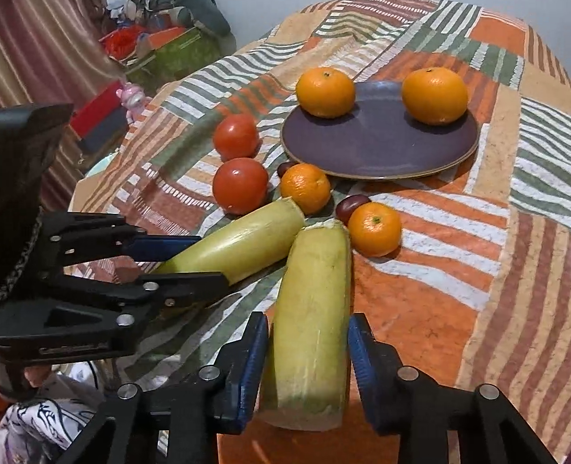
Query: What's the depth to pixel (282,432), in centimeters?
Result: 11.3 cm
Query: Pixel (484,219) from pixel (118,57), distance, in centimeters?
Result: 188.6 cm
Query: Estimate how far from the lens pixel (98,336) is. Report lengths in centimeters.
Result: 8.5 cm
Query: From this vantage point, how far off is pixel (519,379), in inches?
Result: 4.0 in
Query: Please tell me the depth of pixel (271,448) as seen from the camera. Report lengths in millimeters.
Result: 110 mm
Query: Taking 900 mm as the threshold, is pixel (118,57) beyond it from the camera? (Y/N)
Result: Y
